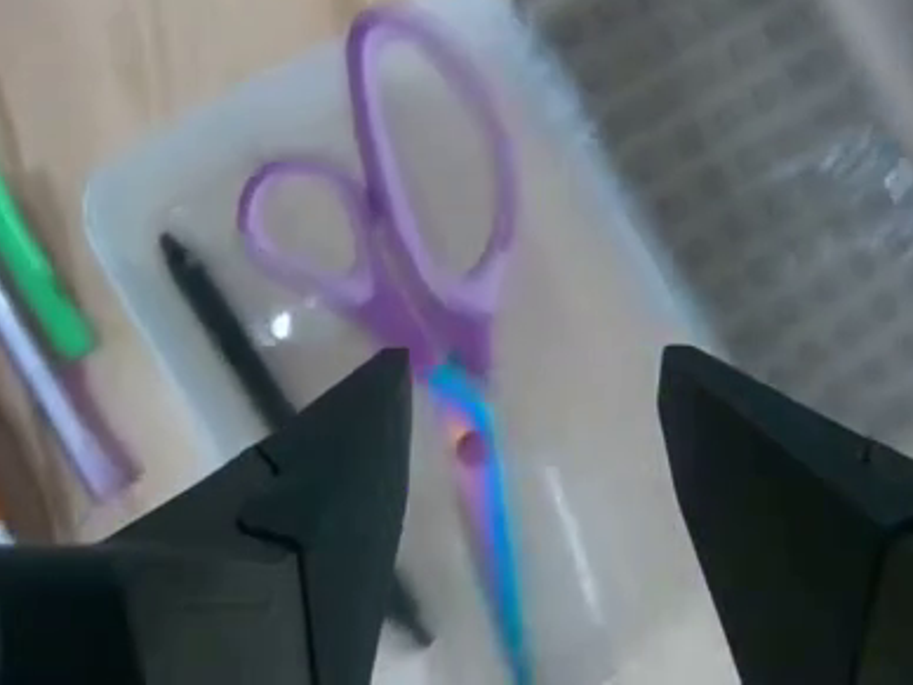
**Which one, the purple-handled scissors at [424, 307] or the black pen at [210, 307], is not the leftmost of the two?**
The purple-handled scissors.

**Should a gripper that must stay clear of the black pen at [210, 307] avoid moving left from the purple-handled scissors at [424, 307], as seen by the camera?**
Yes.

